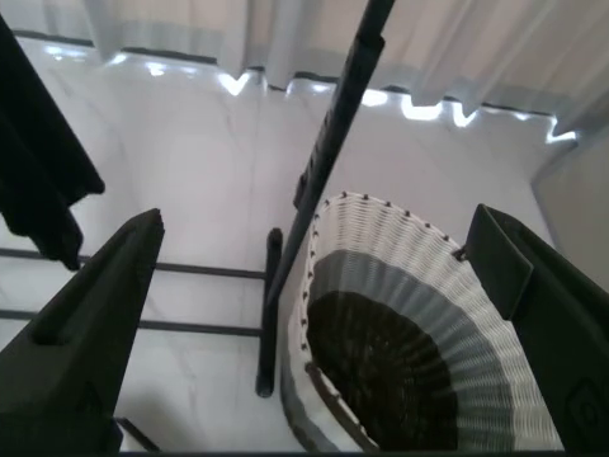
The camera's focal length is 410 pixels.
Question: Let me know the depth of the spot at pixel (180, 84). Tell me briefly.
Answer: Roughly 125.8 cm.

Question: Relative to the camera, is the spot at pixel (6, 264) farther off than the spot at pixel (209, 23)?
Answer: No.

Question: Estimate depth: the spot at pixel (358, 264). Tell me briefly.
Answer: Approximately 78.9 cm.

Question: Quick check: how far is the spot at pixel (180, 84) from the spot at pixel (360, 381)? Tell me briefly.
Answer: Around 99.7 cm, point to point.

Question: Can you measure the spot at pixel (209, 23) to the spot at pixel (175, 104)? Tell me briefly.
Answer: My estimate is 25.2 cm.

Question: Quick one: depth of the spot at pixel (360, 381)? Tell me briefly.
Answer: 93.5 cm.

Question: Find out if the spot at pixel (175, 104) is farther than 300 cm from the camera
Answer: No.

